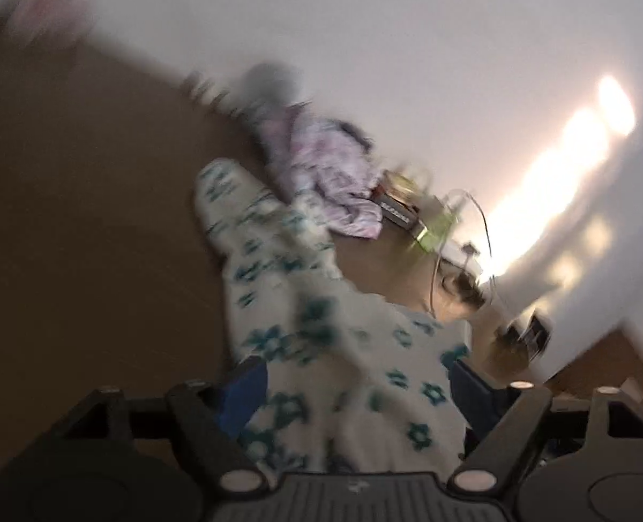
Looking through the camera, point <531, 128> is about 75.8cm away.
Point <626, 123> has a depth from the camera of 75.6cm.
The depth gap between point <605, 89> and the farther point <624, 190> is 14.7cm.
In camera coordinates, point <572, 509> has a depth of 4.3cm.
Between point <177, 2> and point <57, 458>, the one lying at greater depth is point <177, 2>.
